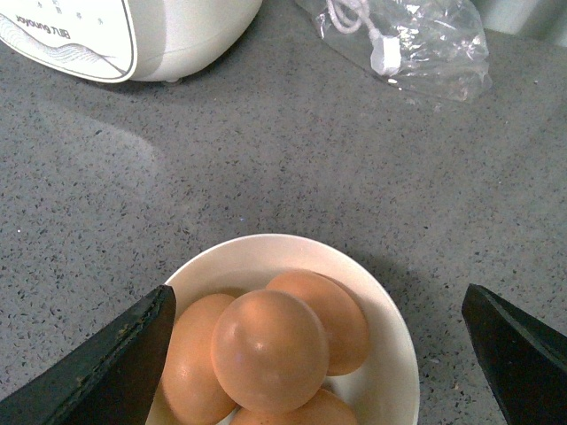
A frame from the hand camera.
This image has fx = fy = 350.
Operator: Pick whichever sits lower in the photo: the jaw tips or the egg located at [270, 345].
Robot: the egg located at [270, 345]
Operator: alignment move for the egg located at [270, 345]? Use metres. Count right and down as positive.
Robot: (-0.012, 0.021)
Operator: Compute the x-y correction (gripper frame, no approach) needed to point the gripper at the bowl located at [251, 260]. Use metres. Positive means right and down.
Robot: (-0.025, 0.037)
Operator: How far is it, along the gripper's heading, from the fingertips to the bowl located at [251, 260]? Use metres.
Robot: 0.066
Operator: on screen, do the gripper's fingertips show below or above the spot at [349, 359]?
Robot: above
